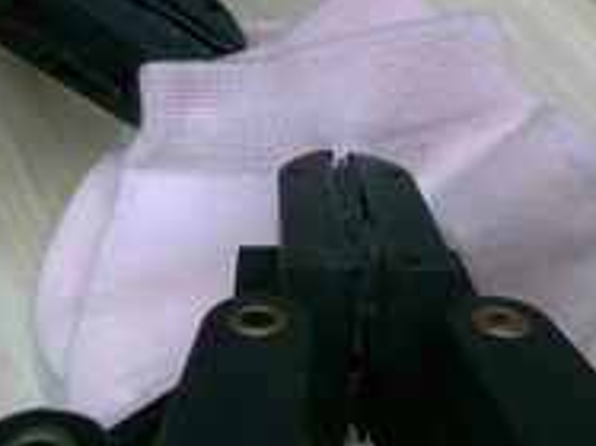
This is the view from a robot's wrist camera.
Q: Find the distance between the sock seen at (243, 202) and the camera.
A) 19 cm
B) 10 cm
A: B) 10 cm
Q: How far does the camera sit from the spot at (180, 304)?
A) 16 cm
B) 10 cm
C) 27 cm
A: B) 10 cm
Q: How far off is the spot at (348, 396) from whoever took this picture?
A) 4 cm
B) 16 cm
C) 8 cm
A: C) 8 cm
